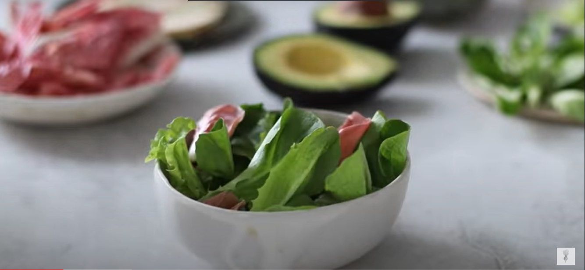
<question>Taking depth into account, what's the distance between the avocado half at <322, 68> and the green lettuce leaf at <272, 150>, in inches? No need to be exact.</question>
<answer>11 inches.</answer>
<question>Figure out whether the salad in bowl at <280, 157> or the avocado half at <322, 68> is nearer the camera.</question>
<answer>The salad in bowl.</answer>
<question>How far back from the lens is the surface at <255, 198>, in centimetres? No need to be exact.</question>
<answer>65 centimetres.</answer>
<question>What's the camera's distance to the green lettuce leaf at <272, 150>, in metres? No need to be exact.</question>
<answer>0.66 metres.</answer>
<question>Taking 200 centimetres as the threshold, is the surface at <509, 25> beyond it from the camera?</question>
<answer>Nope.</answer>
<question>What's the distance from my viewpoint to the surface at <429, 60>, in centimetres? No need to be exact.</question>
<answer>105 centimetres.</answer>
